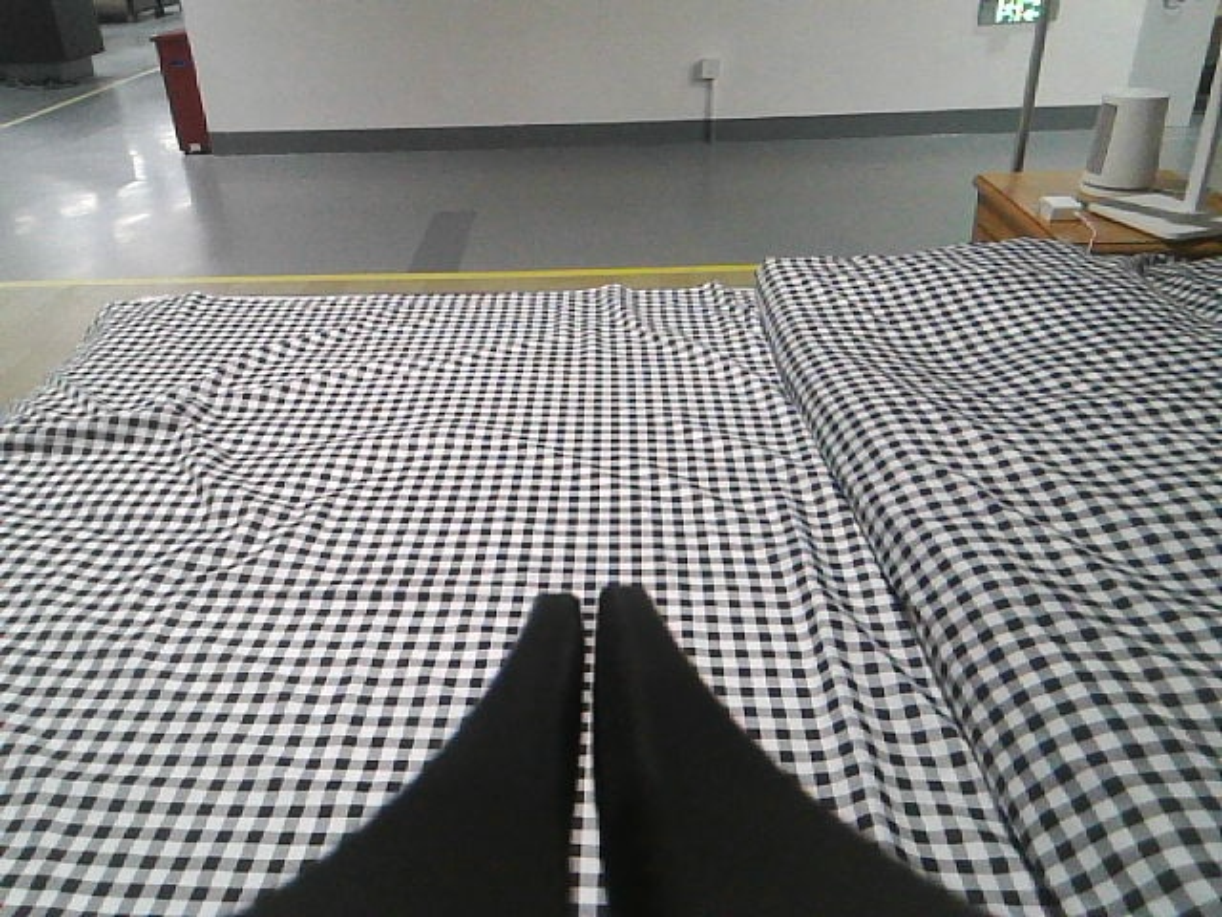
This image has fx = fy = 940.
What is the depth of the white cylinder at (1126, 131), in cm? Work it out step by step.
True size ~ 18.5 cm
Endpoints: (1117, 190), (1134, 89)
Apparent size = sqrt((1134 - 1117)**2 + (190 - 89)**2) = 102 px
Distance from the camera = focal length * true size / apparent size = 940 * 18.5 / 102 = 170.5 cm
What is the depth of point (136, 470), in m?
1.033
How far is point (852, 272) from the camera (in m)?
1.330
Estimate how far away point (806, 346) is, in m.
1.154
